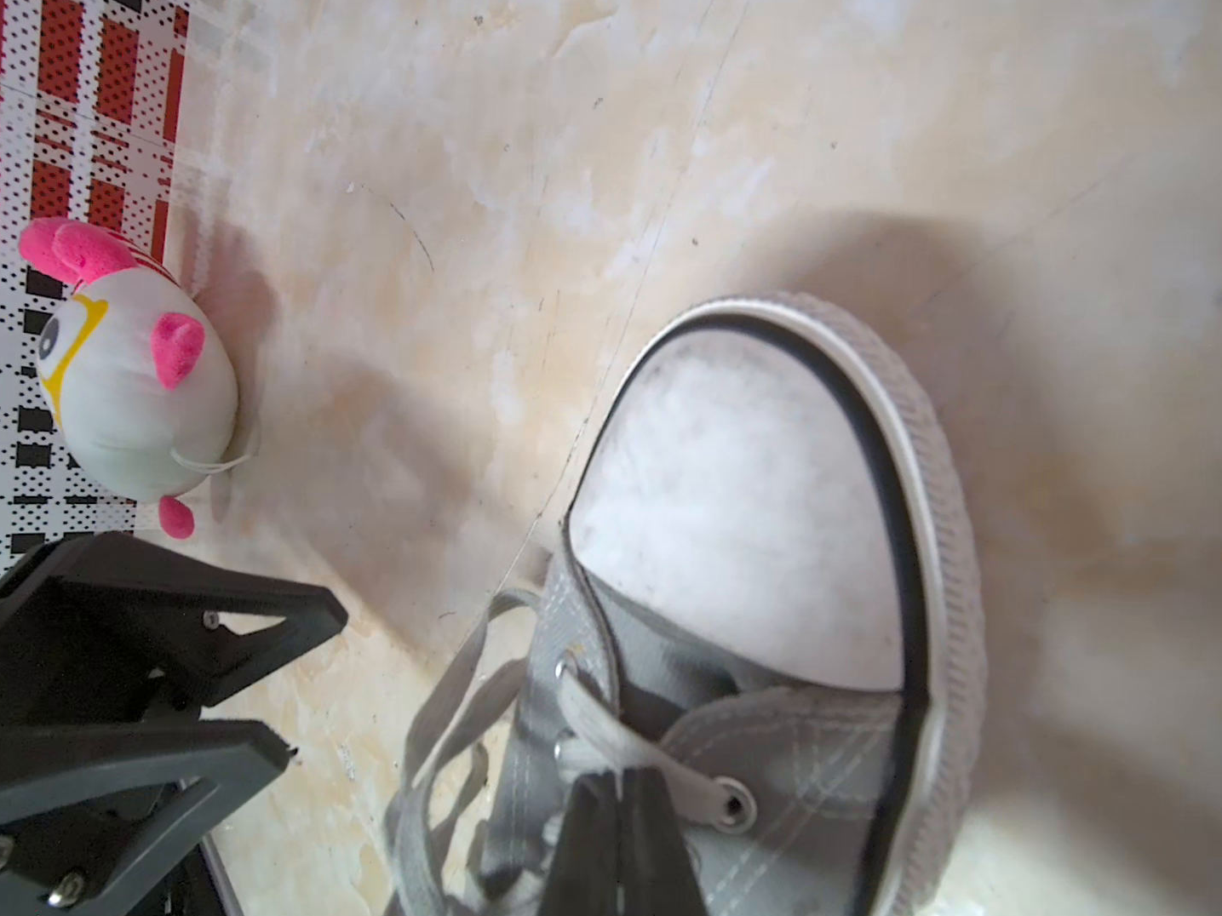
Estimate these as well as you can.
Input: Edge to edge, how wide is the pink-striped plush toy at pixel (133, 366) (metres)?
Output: 0.093 m
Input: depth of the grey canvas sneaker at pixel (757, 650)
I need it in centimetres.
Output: 9.5 cm
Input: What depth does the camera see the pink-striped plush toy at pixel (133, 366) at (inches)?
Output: 11.8 in
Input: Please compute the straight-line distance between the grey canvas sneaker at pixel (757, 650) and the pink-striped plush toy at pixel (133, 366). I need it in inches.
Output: 13.9 in
